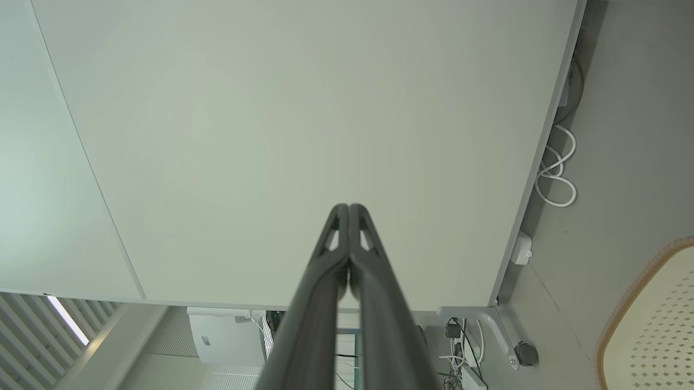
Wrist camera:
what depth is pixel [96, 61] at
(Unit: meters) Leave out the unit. 0.633
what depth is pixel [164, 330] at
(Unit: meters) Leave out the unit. 3.080
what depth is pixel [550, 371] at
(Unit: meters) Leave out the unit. 0.742
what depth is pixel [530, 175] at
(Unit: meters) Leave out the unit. 0.734
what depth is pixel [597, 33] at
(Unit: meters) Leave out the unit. 0.600
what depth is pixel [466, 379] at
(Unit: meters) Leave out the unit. 1.274
